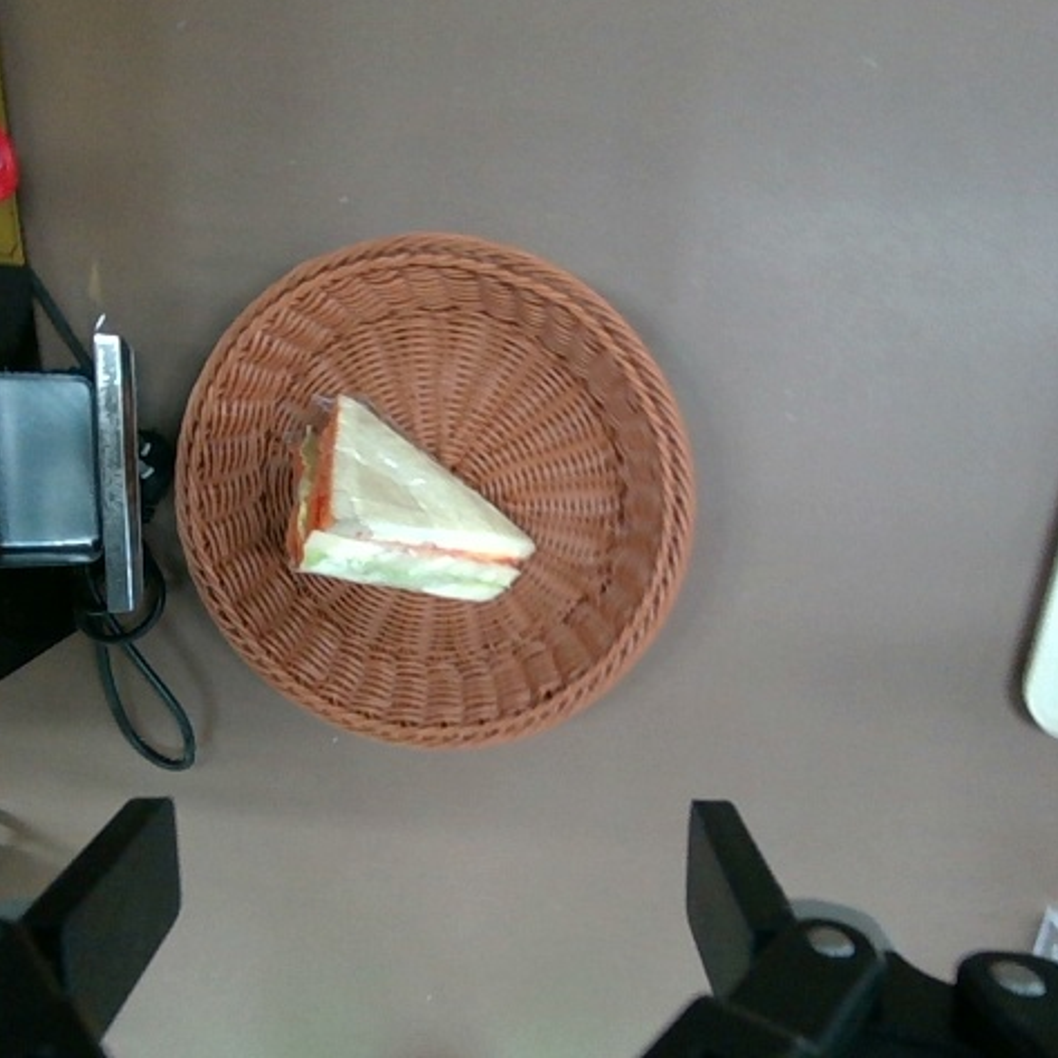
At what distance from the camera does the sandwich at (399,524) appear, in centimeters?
The camera is 43.4 cm from the sandwich at (399,524).
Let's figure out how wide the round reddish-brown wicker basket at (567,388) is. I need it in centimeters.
28.9 cm or so.
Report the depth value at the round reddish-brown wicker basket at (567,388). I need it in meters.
0.505 m or so.
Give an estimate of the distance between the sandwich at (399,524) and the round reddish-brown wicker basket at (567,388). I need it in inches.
roughly 5.5 in
